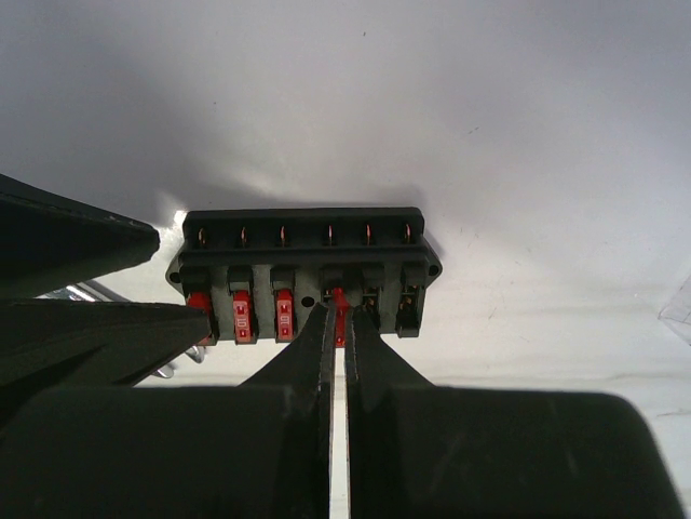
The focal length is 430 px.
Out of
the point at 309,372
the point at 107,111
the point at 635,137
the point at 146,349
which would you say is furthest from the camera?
the point at 635,137

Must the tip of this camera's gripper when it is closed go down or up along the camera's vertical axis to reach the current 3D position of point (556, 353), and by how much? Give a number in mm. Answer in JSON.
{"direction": "down", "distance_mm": 31}

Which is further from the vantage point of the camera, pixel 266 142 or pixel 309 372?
pixel 266 142

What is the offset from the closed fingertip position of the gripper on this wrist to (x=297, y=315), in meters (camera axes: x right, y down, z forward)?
(-0.014, 0.002, 0.014)

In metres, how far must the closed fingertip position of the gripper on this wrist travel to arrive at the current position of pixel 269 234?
0.04

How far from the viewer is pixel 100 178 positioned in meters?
0.16

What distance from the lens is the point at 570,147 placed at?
6.58 inches

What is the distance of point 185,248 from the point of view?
0.511 feet

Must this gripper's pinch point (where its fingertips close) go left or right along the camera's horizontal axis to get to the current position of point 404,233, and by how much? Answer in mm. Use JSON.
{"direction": "right", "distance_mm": 28}

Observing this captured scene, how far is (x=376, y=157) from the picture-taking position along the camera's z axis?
163mm

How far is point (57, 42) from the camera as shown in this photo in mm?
135

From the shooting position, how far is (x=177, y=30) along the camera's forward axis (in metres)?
0.14

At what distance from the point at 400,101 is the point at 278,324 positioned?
0.308ft

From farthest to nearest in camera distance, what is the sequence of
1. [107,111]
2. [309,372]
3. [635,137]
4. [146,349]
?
[635,137] > [107,111] > [146,349] > [309,372]

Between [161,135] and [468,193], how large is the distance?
0.393ft

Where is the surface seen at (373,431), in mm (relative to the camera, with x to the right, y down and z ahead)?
(3, 18, 45)

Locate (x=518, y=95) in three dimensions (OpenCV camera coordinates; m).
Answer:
(0.063, -0.061, 0.155)

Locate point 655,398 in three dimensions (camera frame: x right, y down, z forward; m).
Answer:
(0.187, 0.083, 0.255)

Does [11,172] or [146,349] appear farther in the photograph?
[11,172]

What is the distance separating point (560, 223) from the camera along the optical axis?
18.5 centimetres

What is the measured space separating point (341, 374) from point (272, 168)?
0.10 m

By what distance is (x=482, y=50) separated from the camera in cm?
14.6

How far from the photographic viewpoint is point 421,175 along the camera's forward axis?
16.8 cm

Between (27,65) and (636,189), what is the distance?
0.769ft

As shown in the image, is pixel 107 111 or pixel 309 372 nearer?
pixel 309 372

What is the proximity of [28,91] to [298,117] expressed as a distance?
0.09 meters

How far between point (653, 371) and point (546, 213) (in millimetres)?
137
